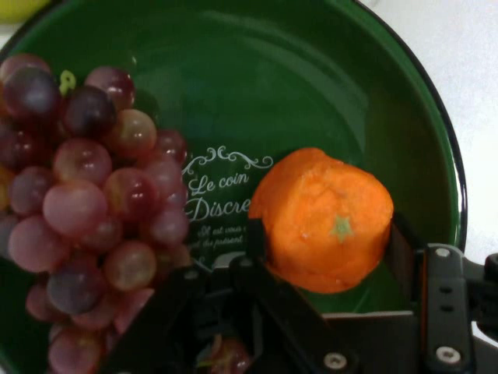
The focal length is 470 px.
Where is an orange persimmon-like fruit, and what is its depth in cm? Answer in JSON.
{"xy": [324, 209], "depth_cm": 18.1}
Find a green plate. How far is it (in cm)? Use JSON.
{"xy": [260, 79], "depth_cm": 21.8}
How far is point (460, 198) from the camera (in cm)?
20.1
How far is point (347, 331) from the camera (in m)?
0.112
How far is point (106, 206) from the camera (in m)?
0.167
